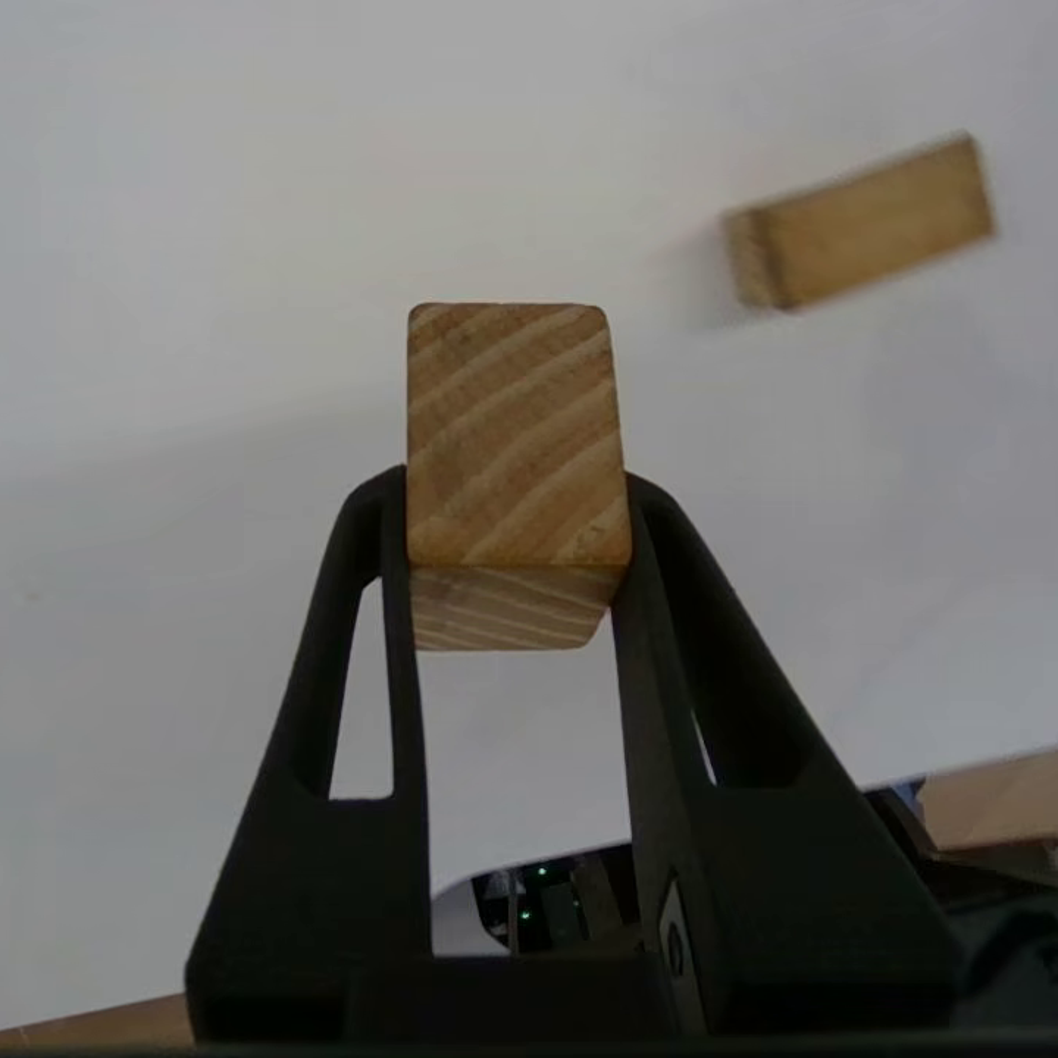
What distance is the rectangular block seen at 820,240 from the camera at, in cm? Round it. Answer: 26 cm.
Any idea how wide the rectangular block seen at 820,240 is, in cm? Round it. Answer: 3 cm.
